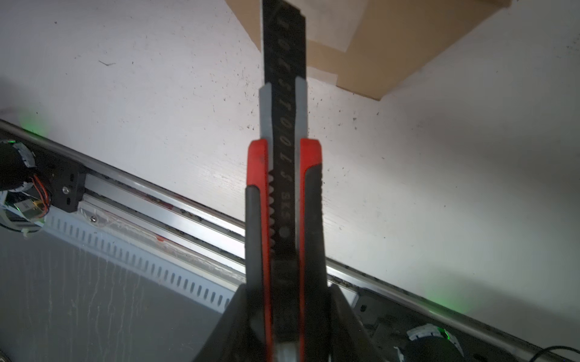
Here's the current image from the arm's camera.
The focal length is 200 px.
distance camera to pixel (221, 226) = 284mm
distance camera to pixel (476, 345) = 245mm
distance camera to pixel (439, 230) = 238mm
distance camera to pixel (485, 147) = 218mm
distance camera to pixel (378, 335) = 259mm
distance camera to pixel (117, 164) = 287mm
